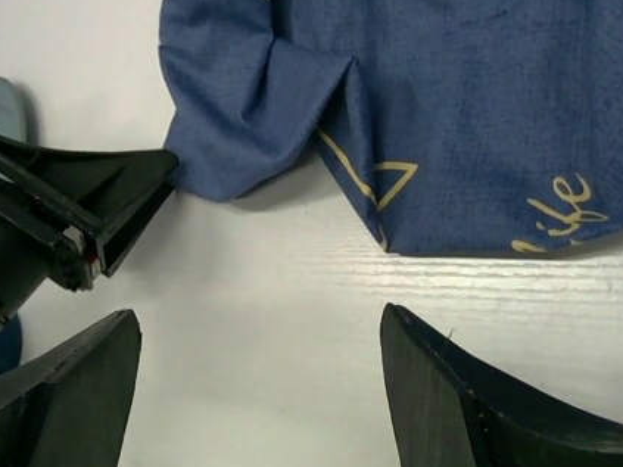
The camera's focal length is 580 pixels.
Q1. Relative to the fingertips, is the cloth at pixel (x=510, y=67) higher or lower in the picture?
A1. Higher.

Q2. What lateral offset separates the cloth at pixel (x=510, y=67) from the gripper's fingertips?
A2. Right: 10.7 centimetres.

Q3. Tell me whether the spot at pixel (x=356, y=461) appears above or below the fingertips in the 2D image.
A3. Below.

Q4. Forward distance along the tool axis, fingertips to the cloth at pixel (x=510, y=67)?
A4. 14.1 centimetres.

